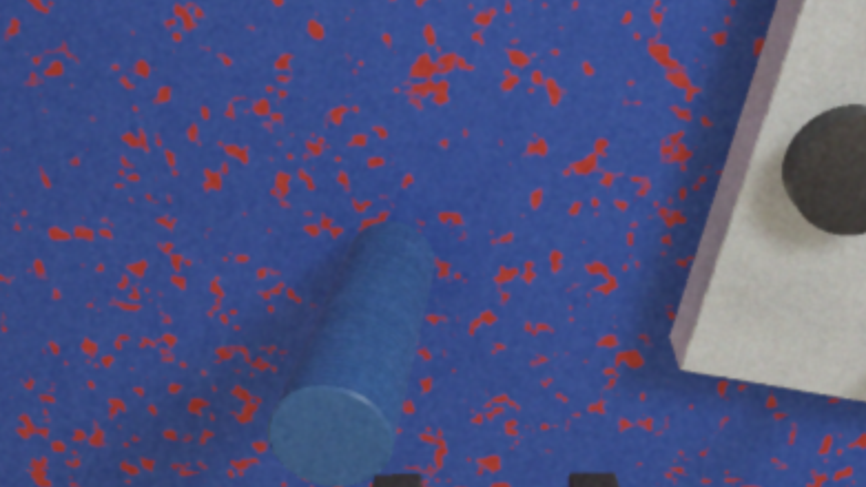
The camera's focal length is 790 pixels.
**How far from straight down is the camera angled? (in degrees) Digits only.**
26

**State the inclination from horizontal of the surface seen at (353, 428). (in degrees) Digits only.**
0

